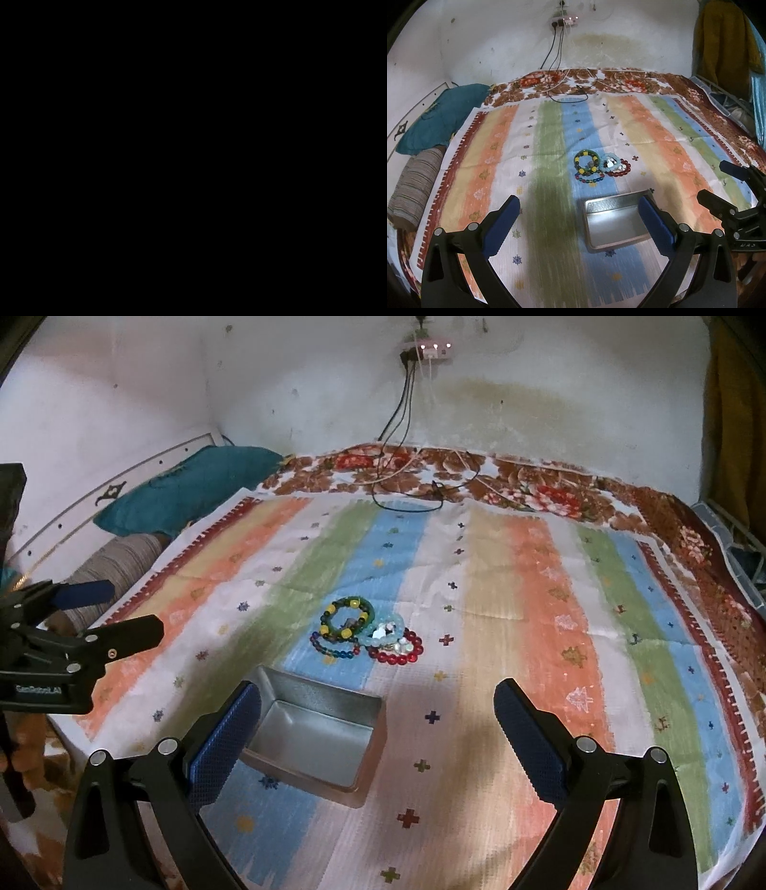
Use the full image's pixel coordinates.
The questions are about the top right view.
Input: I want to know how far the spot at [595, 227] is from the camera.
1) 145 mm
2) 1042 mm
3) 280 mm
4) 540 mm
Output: 3) 280 mm
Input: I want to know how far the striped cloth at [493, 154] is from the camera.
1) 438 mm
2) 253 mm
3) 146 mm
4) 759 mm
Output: 1) 438 mm
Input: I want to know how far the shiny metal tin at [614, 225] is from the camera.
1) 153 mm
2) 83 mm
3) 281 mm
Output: 3) 281 mm
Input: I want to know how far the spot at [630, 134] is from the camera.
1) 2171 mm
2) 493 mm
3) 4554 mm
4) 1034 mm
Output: 2) 493 mm
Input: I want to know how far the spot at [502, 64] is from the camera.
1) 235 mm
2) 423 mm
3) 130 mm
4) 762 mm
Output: 4) 762 mm
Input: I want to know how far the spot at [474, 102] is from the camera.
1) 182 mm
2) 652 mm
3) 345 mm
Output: 2) 652 mm
